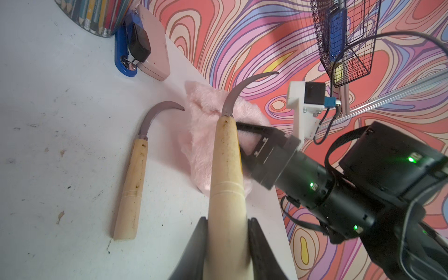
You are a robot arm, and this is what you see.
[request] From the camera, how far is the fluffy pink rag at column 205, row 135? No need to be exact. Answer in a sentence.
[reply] The camera is separated from the fluffy pink rag at column 205, row 135 by 235 millimeters.
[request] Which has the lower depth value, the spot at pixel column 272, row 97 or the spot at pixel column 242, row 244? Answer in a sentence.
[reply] Depth-wise, of the spot at pixel column 272, row 97 and the spot at pixel column 242, row 244, the nearer is the spot at pixel column 242, row 244.
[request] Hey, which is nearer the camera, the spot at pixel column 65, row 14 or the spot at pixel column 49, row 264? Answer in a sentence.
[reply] The nearer to the camera, of the spot at pixel column 65, row 14 and the spot at pixel column 49, row 264, is the spot at pixel column 49, row 264.
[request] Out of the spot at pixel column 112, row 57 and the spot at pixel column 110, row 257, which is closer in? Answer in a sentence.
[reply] Of the spot at pixel column 112, row 57 and the spot at pixel column 110, row 257, the one in front from the camera's view is the spot at pixel column 110, row 257.
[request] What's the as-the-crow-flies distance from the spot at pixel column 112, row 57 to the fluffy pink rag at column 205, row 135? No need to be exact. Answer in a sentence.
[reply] The actual distance between the spot at pixel column 112, row 57 and the fluffy pink rag at column 205, row 135 is close to 216 millimeters.
